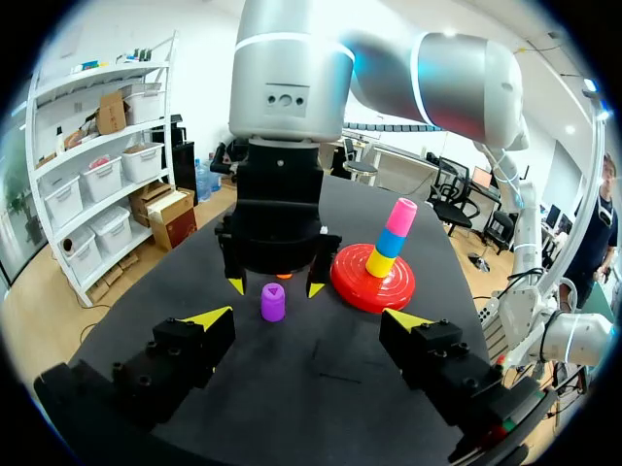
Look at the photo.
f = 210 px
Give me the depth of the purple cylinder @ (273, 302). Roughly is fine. 29 centimetres.
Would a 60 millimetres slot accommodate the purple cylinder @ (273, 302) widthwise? Yes.
